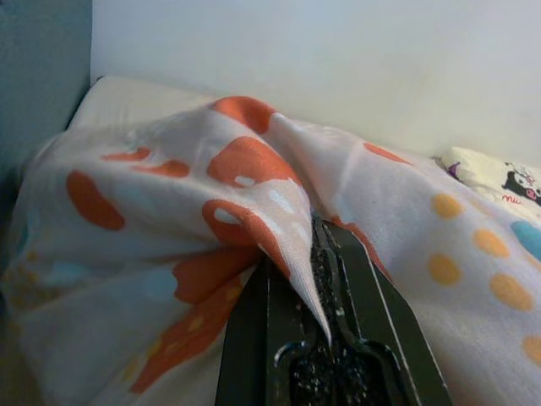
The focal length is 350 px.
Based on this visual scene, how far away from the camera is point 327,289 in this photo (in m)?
0.068

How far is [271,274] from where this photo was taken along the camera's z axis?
7.2cm

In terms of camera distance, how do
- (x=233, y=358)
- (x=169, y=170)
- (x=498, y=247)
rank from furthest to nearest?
1. (x=169, y=170)
2. (x=498, y=247)
3. (x=233, y=358)

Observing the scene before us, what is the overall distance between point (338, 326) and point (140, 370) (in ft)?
0.228

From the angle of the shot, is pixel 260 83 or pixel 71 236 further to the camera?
pixel 260 83

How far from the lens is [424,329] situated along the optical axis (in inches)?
2.83

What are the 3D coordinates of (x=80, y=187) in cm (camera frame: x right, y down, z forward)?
(-6.5, -0.6, 11.4)

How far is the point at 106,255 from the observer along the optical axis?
117 mm

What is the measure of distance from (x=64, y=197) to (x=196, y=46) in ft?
2.656

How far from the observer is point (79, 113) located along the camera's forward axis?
0.670 metres

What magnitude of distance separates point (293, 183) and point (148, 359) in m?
0.068

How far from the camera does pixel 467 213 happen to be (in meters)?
0.089

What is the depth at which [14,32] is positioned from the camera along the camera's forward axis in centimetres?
34.5

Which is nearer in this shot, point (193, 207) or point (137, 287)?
point (193, 207)

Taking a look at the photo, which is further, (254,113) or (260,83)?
(260,83)

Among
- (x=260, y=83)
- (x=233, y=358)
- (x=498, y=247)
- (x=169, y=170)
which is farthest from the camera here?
(x=260, y=83)

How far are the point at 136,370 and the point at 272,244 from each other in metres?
0.067

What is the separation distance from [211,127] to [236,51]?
2.677ft

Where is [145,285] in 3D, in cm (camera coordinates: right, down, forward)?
(-4.1, 2.6, 10.9)

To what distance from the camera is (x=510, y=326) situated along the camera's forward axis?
0.228ft

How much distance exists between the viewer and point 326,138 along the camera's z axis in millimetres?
114

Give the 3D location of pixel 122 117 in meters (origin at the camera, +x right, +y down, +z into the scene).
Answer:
(-0.316, -0.183, 0.713)

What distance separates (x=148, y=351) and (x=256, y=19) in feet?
2.803
